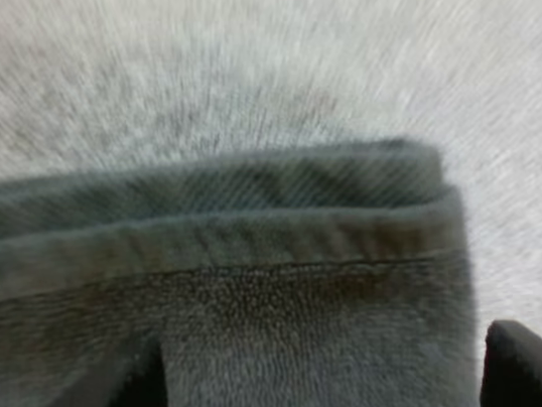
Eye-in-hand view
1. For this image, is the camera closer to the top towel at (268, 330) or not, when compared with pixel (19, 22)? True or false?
True
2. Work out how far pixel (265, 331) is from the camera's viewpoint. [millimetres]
Approximately 120 millimetres
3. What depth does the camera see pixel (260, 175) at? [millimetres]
Approximately 123 millimetres
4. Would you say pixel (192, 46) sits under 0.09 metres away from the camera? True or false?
False
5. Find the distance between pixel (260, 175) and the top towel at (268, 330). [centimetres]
Approximately 3.1 centimetres
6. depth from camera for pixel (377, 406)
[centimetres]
Approximately 16.1 centimetres
